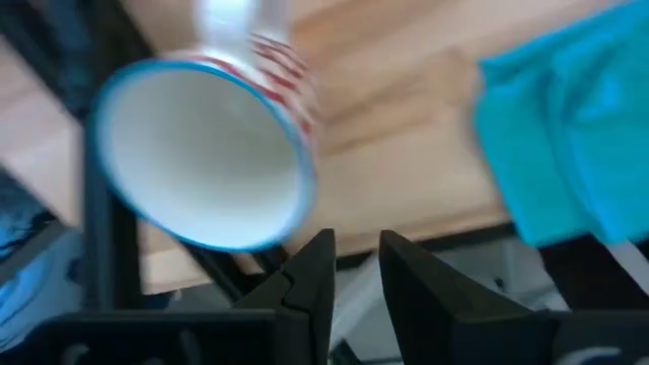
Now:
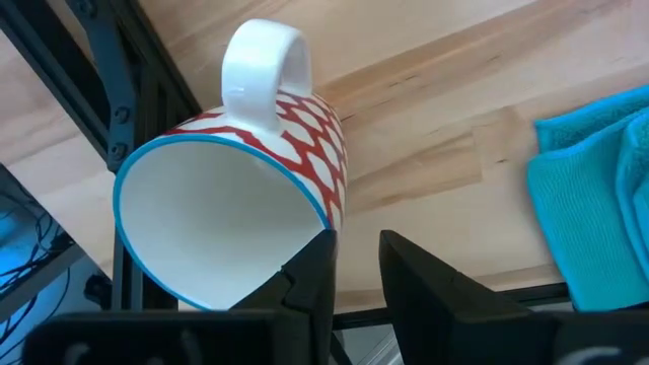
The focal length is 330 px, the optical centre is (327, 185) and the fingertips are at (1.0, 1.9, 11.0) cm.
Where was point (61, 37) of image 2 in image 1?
out of view
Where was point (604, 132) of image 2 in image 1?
[538, 67]
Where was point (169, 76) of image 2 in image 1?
[125, 22]
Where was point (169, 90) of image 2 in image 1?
[125, 36]
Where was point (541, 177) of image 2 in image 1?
[484, 115]
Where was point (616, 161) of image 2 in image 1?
[549, 95]
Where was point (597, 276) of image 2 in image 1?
[539, 209]
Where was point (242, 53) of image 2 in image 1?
out of view
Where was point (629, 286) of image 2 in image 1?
[568, 217]
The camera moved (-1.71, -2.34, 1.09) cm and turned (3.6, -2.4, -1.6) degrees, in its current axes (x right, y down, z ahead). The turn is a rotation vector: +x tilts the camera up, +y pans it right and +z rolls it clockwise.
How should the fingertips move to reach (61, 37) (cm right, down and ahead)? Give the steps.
Match in image 1: out of view, so can't triangulate
Depth by eye ≈ 19.5 cm
Right of the camera ≈ -16.0 cm
Down from the camera ≈ -8.9 cm
From the fingertips = (right, down, depth) - fingertips = (-16.0, -8.9, 19.5) - (1.0, 1.9, 11.0) = (-17.0, -10.8, 8.5) cm
Is that point where the fingertips would close? no
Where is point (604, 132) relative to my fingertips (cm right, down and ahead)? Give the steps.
Match in image 1: (538, 67)
Lens distortion: small
Without the rotation = (538, 67) rotated by (-3.6, 2.4, 1.6) degrees = (557, 93)
Parallax in x = 557 - 604 = -47 px
Pixels from centre = 557 - 327 = 230 px
Depth = (focal length * move right - pixels from centre * move ahead) / parallax = (330 * (-1.71) - 230 * 1.09) / (-47) = (-564.3 - 250.7) / (-47) = -815 / (-47) = 17.3 cm
Right of the camera ≈ 14.8 cm
Down from the camera ≈ -2.9 cm
From the fingertips = (right, down, depth) - fingertips = (14.8, -2.9, 17.3) - (1.0, 1.9, 11.0) = (13.8, -4.8, 6.3) cm
Is that point where the fingertips would close? no
